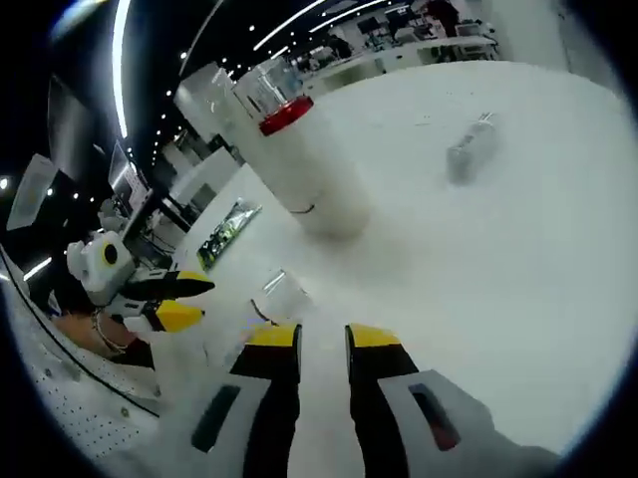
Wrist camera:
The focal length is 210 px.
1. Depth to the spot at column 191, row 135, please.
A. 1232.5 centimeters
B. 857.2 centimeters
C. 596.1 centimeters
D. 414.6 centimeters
D
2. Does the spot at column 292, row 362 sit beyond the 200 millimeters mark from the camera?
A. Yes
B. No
B
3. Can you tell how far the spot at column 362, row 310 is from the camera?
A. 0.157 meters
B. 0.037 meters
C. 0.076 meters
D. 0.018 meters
A
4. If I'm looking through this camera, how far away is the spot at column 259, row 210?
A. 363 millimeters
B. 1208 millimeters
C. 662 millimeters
A
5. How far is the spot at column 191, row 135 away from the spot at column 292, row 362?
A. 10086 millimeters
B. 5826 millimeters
B
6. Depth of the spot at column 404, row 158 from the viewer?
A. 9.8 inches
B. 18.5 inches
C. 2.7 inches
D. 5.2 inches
A
